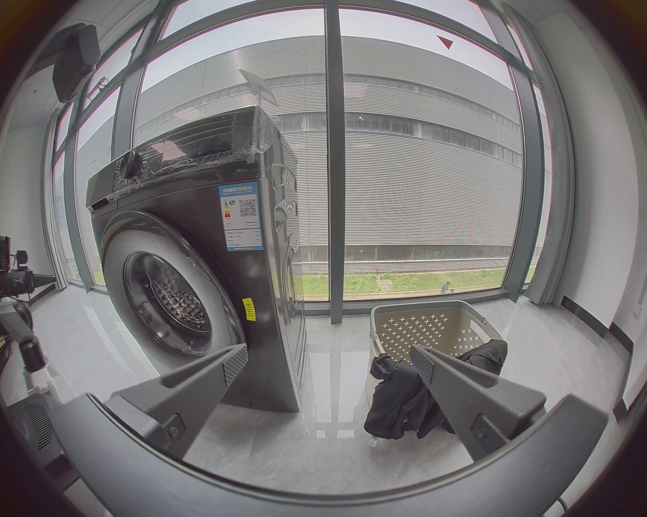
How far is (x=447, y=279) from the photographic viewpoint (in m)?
1.058

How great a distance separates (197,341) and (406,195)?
110.3 centimetres

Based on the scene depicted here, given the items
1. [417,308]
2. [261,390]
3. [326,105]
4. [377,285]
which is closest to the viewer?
[261,390]

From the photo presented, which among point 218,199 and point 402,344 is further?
point 402,344

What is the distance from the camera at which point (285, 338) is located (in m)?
0.370

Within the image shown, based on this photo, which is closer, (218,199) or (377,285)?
(218,199)

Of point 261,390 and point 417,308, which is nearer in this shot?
point 261,390

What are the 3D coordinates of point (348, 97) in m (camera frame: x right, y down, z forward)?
(0.125, -0.814, 0.685)

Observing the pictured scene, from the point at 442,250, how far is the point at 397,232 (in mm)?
353

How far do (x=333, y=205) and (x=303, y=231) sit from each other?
25.2 cm

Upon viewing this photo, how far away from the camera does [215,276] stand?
26.9 cm

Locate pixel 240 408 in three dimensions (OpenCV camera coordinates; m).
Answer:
(-0.305, 0.547, 0.480)

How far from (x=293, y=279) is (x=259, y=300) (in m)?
0.194

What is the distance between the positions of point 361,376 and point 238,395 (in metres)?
0.479

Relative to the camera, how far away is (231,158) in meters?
0.220

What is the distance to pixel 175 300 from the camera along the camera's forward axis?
15.41 inches

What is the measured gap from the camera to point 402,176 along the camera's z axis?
83.5cm

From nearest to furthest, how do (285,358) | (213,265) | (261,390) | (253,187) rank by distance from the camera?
1. (253,187)
2. (213,265)
3. (285,358)
4. (261,390)

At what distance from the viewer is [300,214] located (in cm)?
89.8

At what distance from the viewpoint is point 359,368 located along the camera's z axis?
677mm

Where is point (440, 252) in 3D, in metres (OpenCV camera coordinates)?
(0.740, -0.039, 0.990)

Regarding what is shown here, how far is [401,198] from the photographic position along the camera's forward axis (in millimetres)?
879

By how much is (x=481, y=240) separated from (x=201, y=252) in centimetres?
147.8
